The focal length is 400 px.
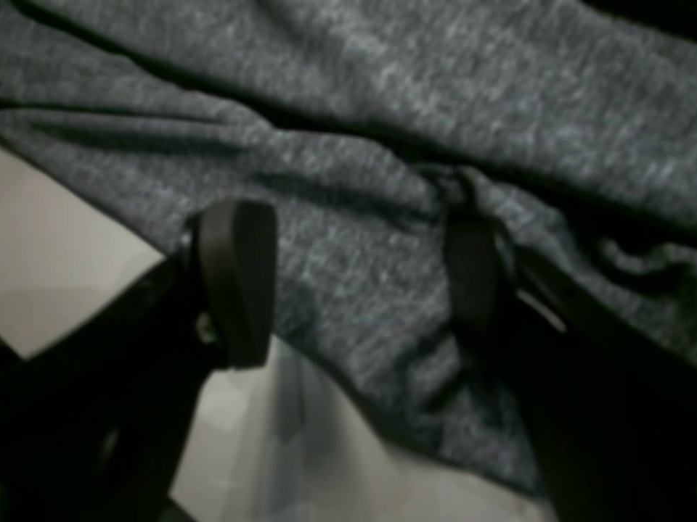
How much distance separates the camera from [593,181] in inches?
3.75

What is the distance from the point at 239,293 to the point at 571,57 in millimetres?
99

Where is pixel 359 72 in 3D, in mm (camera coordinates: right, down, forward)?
(3, -53, 113)

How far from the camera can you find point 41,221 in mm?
158

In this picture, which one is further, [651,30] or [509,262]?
[651,30]

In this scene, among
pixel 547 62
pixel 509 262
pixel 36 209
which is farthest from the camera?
pixel 36 209

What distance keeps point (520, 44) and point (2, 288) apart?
0.661 feet

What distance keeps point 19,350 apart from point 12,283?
0.026 metres

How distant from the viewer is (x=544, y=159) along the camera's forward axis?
98 millimetres

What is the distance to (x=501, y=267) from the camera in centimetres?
7.7

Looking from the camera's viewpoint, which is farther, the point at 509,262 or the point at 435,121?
the point at 435,121

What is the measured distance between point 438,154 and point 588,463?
0.079m

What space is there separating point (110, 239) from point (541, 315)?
14.3 cm

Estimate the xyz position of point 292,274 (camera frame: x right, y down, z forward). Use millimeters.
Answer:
(-16, 4, 117)

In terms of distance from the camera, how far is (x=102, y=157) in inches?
5.64

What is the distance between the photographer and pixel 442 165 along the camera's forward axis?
0.357 feet

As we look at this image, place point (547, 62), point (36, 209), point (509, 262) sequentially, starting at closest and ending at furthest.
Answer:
point (509, 262) → point (547, 62) → point (36, 209)

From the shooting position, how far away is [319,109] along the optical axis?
12.0cm

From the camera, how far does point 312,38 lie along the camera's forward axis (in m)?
0.119

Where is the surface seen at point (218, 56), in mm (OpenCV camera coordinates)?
(-43, -68, 132)

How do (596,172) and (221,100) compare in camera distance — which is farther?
(221,100)

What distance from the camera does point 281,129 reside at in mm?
124

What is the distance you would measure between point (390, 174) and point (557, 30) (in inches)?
2.20
